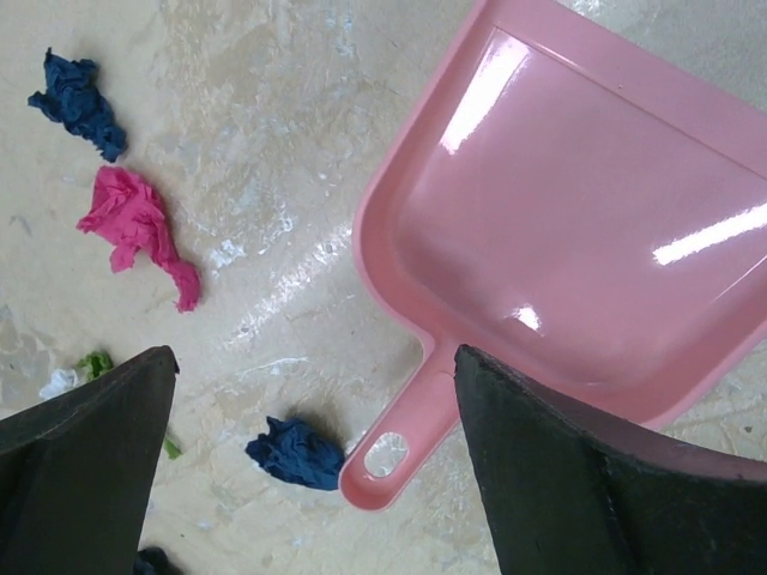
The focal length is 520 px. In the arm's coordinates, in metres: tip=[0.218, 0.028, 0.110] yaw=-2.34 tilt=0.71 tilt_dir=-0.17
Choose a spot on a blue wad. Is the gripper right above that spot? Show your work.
Blue wad: pixel (296, 453)
Going straight down, the gripper lands at: (388, 322)
Error right in the image ≈ -0.047 m
Error up in the image ≈ -0.078 m
Image right, in the arm's axes = (cos(yaw), sin(yaw)) = (cos(-2.34), sin(-2.34)) = (-0.696, -0.718)
Image up, in the arm's axes = (-sin(yaw), cos(yaw)) = (0.718, -0.696)
Move = error right × image right + error up × image up = -0.047 × (-0.696, -0.718) + (-0.078) × (0.718, -0.696) = (-0.023, 0.088) m
Target = tip + move = (0.218, 0.028) + (-0.023, 0.088) = (0.195, 0.116) m
Length of the move = √((-0.023)² + 0.088²) = 0.091 m
Lined up (within 0.02 m)? 0.091 ≥ 0.02, so no
